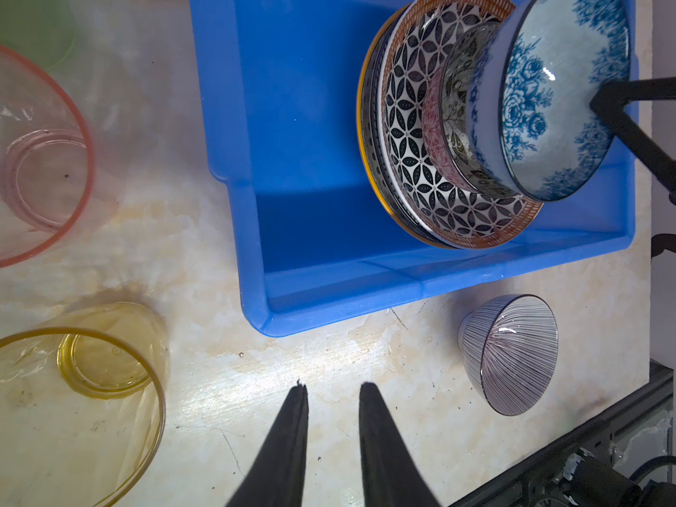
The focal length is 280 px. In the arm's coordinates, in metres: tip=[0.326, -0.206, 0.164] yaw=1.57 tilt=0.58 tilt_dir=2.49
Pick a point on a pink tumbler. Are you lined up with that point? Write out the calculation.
Pink tumbler: at (4, 154)
Where the gripper would land: (259, 304)
Gap right in the picture ≈ -0.153 m
Gap up in the picture ≈ 0.101 m
Picture right, in the arm's axes = (cos(yaw), sin(yaw)) = (cos(1.57), sin(1.57)) = (0.001, 1.000)
Picture up, in the arm's axes = (-sin(yaw), cos(yaw)) = (-1.000, 0.001)
Move = gap right * picture right + gap up * picture up = -0.153 * (0.001, 1.000) + 0.101 * (-1.000, 0.001) = (-0.101, -0.153) m
Goal = tip + move = (0.326, -0.206) + (-0.101, -0.153) = (0.225, -0.359) m
Length of the move = sqrt((-0.101)^2 + (-0.153)^2) = 0.183 m
Lined up (within 0.02 m)? 0.183 >= 0.02, so no
